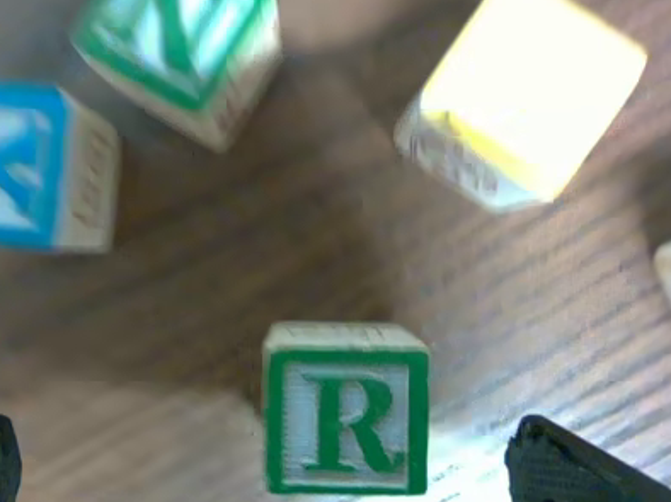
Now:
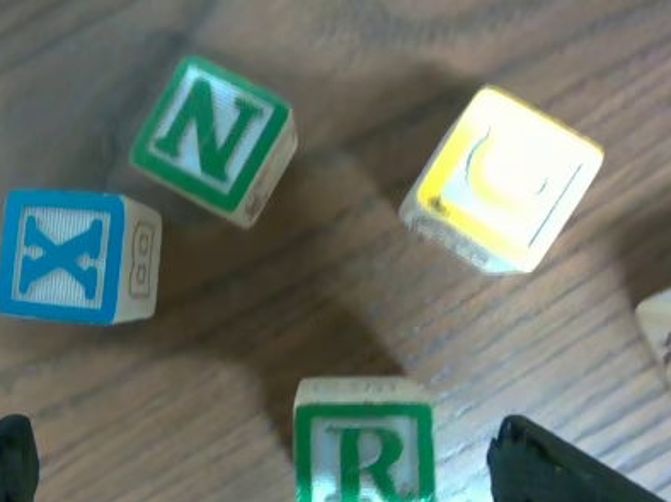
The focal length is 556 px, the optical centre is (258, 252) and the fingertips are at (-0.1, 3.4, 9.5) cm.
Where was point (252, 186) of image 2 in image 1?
[225, 89]
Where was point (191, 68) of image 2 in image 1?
out of view
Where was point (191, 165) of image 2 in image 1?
[151, 57]
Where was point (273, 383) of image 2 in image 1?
[244, 326]
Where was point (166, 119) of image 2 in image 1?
out of view
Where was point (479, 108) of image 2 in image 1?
out of view
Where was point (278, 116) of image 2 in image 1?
out of view
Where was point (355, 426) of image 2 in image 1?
[337, 377]
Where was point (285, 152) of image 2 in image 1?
[265, 53]
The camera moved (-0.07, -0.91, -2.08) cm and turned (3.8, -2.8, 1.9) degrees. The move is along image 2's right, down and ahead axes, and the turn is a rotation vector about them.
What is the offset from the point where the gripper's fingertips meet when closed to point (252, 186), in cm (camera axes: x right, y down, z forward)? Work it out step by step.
In image 1: (225, 89)
Lens distortion: small
Corrected for the turn = (225, 89) rotated by (-3.8, 2.8, -1.9) degrees = (248, 129)
Parallax in y = 129 - 186 = -57 px
Pixels from centre = 129 - 252 = -123 px
Depth = (focal length · move down - pixels from centre · move ahead) / parallax = (556 · (-0.91) - (-123) · (-2.08)) / (-57) = (-505.96 - 255.84) / (-57) = -761.8 / (-57) = 13.4 cm
Right of the camera = (x - centre x) · depth / focal length = (252 - 258) · 13.4 / 556 = -0.1 cm
Down from the camera = (y - centre y) · depth / focal length = (186 - 252) · 13.4 / 556 = -1.6 cm
Offset = (right, down, depth) - fingertips = (-0.1, -1.6, 13.4) - (-0.1, 3.4, 9.5) = (0.0, -5.0, 3.9) cm
Between the fingers? no
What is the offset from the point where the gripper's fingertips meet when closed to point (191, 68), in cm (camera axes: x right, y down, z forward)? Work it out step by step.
In image 1: out of view, so can't triangulate
Depth by eye ≈ 12.8 cm
Right of the camera = (x - centre x) · depth / focal length = (191 - 258) · 12.8 / 556 = -1.5 cm
Down from the camera = (y - centre y) · depth / focal length = (68 - 252) · 12.8 / 556 = -4.2 cm
Offset = (right, down, depth) - fingertips = (-1.5, -4.2, 12.8) - (-0.1, 3.4, 9.5) = (-1.4, -7.6, 3.3) cm
Between the fingers? no
